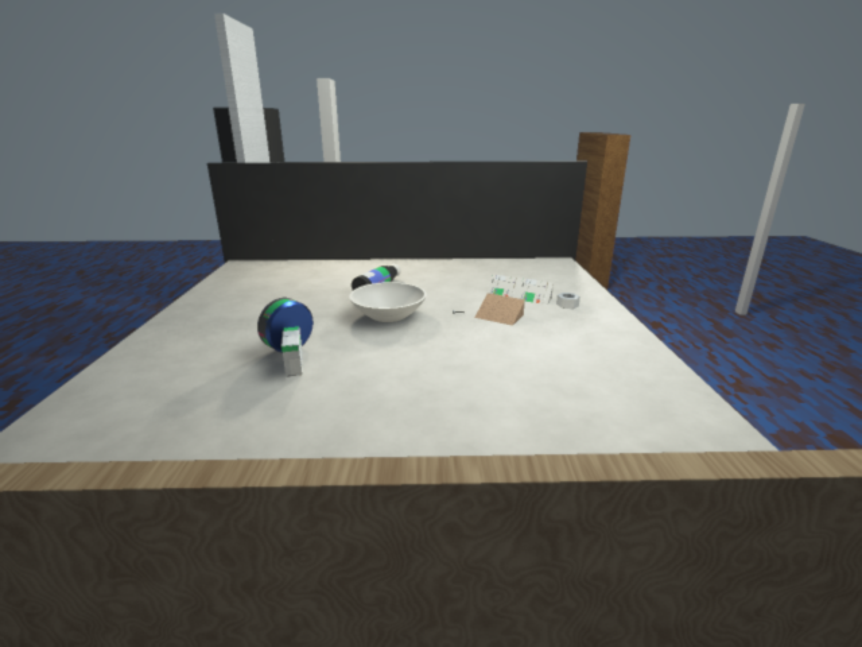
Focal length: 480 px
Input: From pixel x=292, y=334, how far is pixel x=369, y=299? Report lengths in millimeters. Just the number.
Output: 249
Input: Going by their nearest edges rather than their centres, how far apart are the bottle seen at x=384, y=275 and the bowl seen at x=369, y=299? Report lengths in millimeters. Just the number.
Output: 33
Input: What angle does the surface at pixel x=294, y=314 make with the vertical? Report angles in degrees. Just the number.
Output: 0
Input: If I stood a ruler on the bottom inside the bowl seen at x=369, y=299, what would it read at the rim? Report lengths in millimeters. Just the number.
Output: 40
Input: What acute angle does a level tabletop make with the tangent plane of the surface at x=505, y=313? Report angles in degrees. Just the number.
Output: 29
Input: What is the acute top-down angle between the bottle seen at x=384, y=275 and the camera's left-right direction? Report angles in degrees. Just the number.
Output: 62
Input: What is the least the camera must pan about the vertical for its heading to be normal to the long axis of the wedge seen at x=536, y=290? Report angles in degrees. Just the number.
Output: 25
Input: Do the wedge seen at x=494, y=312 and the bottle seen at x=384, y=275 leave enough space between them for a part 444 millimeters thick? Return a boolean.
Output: False
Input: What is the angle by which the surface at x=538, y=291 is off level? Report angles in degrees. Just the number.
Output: 41
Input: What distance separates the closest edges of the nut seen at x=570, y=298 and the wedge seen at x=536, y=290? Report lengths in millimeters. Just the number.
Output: 15
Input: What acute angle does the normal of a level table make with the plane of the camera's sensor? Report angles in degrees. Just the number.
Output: 23
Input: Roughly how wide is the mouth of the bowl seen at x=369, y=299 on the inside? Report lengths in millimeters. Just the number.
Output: 136
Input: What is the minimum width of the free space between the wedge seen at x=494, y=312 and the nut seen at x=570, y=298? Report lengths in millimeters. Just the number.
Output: 89
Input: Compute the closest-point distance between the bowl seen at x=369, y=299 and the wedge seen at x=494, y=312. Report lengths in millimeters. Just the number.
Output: 100
